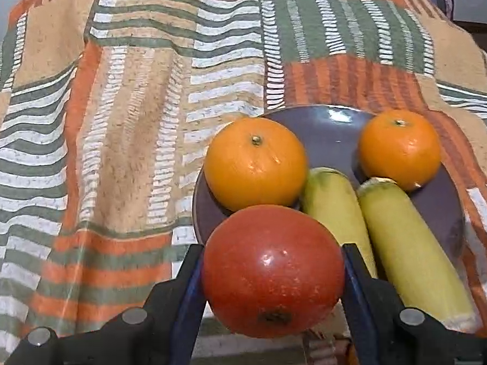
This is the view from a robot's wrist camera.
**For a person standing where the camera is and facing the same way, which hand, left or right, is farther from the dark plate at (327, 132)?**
left

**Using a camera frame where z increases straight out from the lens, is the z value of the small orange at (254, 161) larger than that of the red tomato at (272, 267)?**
yes

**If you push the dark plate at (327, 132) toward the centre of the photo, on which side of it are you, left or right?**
right

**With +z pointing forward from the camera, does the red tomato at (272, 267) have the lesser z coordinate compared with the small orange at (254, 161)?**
yes

